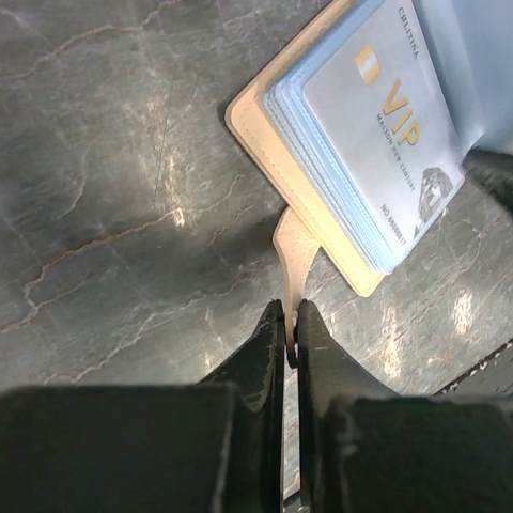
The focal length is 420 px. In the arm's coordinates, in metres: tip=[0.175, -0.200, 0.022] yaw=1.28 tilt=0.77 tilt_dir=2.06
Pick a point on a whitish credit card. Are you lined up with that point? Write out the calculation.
Whitish credit card: at (382, 117)
Where the gripper would land if lowered straight down: (269, 297)
Gap right in the image: about 0.041 m
Gap up in the image: about 0.065 m
Image right, in the arm's axes = (cos(yaw), sin(yaw)) = (cos(1.28), sin(1.28)) = (0.287, 0.958)
Image up, in the arm's axes = (-sin(yaw), cos(yaw)) = (-0.958, 0.287)
Move = gap right * image right + gap up * image up = 0.041 * (0.287, 0.958) + 0.065 * (-0.958, 0.287) = (-0.051, 0.058) m
New position = tip + move = (0.175, -0.200) + (-0.051, 0.058) = (0.124, -0.142) m
Length of the move = sqrt((-0.051)^2 + 0.058^2) = 0.077 m
Lined up (within 0.02 m)? 0.077 >= 0.02, so no
